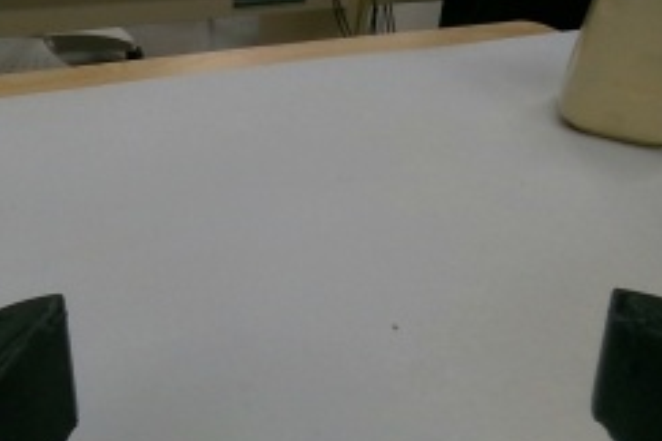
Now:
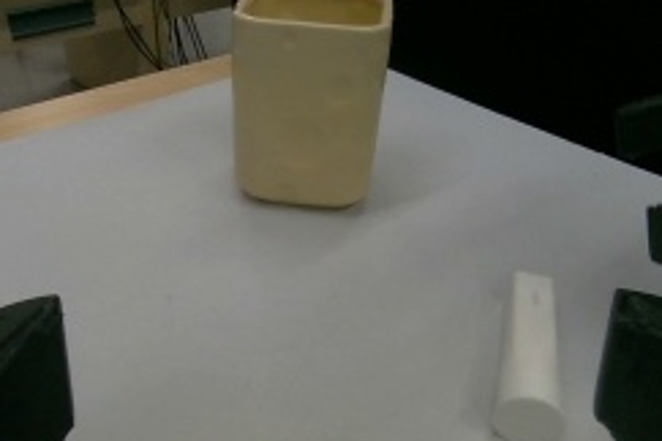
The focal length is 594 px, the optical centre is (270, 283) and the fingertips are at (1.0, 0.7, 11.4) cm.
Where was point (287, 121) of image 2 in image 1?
[641, 54]
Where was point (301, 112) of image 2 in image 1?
[658, 47]
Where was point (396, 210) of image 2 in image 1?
out of view
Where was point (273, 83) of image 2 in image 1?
[641, 17]
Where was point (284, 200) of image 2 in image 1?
[604, 130]
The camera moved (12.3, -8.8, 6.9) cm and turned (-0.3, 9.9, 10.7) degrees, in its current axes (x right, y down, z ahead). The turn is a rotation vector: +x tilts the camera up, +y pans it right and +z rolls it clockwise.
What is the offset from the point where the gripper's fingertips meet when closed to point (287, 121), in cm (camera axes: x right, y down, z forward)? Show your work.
In image 1: (641, 54)
Lens distortion: small
Corrected for the turn = (641, 54) rotated by (0.3, -9.9, -10.7) degrees = (468, 18)
Parallax in x = 468 − 287 = 181 px
Pixels from centre = 468 − 270 = 198 px
Depth = (focal length × move right − pixels from centre × move ahead) ÷ parallax = (594 × 12.3 − 198 × 6.9) ÷ 181 = (7306.2 − 1366.2) ÷ 181 = 5940 ÷ 181 = 32.8 cm
Right of the camera = (x − centre x) × depth ÷ focal length = (287 − 270) × 32.8 ÷ 594 = 0.9 cm
Down from the camera = (y − centre y) × depth ÷ focal length = (121 − 283) × 32.8 ÷ 594 = -8.9 cm
From the fingertips = (right, down, depth) − fingertips = (0.9, -8.9, 32.8) − (1.0, 0.7, 11.4) = (-0.1, -9.6, 21.4) cm
Between the fingers? no
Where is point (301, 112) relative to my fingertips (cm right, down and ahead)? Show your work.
In image 1: (658, 47)
Lens distortion: small
Corrected for the turn = (658, 47) rotated by (0.3, -9.9, -10.7) degrees = (482, 10)
Parallax in x = 482 − 301 = 181 px
Pixels from centre = 482 − 270 = 212 px
Depth = (focal length × move right − pixels from centre × move ahead) ÷ parallax = (594 × 12.3 − 212 × 6.9) ÷ 181 = (7306.2 − 1462.8) ÷ 181 = 5843.4 ÷ 181 = 32.3 cm
Right of the camera = (x − centre x) × depth ÷ focal length = (301 − 270) × 32.3 ÷ 594 = 1.7 cm
Down from the camera = (y − centre y) × depth ÷ focal length = (112 − 283) × 32.3 ÷ 594 = -9.3 cm
From the fingertips = (right, down, depth) − fingertips = (1.7, -9.3, 32.3) − (1.0, 0.7, 11.4) = (0.7, -10.0, 20.9) cm
Between the fingers? no
